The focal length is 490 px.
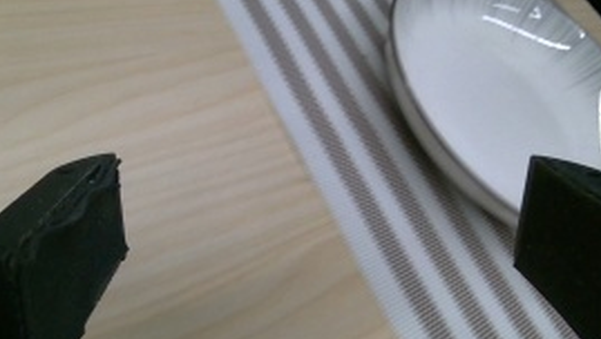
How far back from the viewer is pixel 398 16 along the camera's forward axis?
10.36 inches

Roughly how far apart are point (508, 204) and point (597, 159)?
0.356 feet

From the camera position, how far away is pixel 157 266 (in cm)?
17.2

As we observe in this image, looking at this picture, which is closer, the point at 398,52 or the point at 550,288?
the point at 550,288

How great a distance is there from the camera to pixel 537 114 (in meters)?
0.309

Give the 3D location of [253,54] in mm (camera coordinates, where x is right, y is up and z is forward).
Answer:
(-24, 57, 238)

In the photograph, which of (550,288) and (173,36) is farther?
(173,36)

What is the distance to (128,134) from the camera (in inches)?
7.51

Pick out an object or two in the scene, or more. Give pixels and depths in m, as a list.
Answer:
- striped mat [329,90]: 0.247 m
- wood grain [7,56]: 0.185 m

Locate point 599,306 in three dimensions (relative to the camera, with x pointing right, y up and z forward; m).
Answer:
(0.047, -0.022, 0.079)

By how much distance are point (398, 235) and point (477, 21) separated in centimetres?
16.8

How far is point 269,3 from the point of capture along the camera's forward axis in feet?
0.856

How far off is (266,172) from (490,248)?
0.117m

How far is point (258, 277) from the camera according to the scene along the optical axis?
185 millimetres

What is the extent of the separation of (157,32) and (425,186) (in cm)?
14.9

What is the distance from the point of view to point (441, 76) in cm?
28.9

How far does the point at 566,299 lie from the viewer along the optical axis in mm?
86

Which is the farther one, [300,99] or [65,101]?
[300,99]
